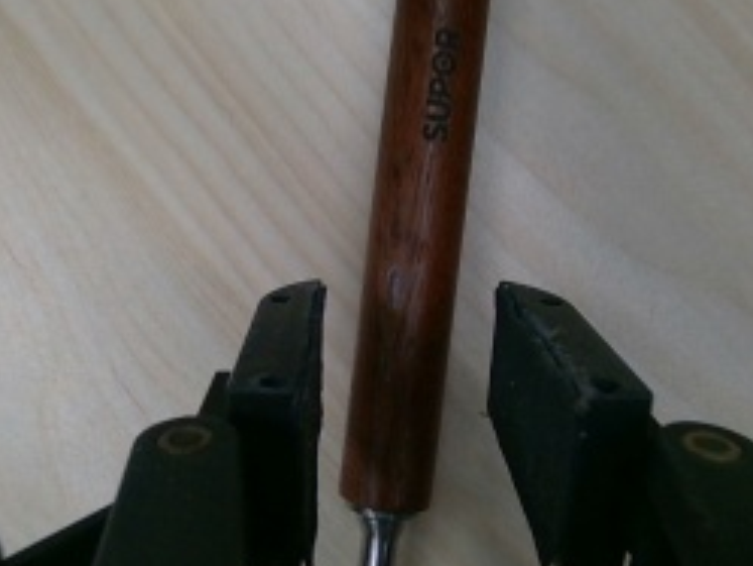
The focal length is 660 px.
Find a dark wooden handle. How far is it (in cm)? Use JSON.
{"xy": [430, 104], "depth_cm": 12.2}
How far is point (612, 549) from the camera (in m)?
0.074
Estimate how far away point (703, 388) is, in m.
0.136
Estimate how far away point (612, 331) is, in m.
0.137
